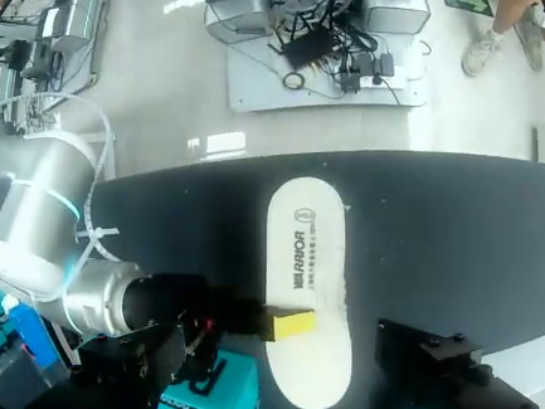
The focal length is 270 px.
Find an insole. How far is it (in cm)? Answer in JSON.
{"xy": [311, 361], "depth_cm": 23.9}
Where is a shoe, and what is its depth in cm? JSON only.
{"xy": [473, 59], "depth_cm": 73.1}
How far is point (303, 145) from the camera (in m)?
1.048
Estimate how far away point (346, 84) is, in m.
0.837
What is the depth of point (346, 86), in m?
0.841
